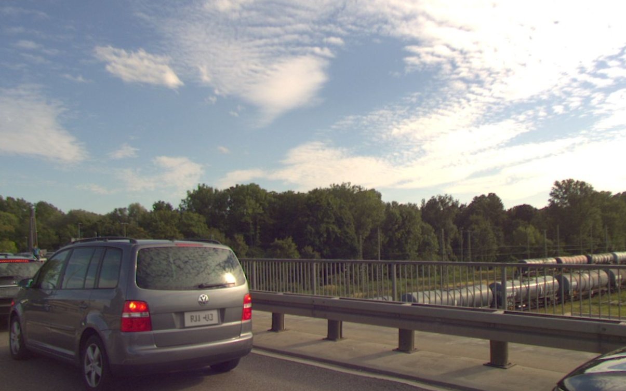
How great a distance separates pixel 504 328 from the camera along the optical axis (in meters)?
53.9

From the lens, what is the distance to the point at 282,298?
317 inches

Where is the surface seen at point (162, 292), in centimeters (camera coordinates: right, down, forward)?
(-150, 94, 519)

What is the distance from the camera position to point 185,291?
17.8ft

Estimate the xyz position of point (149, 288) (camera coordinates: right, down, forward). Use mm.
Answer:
(-1608, 898, 5123)

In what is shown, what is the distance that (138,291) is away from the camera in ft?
16.7

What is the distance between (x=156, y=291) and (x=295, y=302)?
10.4 feet

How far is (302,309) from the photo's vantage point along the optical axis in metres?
7.75

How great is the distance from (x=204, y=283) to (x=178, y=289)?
1.04 feet

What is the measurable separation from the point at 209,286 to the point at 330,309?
2.49 m

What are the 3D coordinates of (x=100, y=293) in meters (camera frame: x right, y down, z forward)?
(-2.15, 0.96, 5.29)

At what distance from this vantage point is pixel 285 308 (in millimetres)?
8044

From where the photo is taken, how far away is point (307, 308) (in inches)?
304

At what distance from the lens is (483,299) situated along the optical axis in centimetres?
893

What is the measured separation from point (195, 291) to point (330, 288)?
6393mm

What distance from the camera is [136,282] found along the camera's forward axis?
16.9ft

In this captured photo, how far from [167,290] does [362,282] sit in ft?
20.3
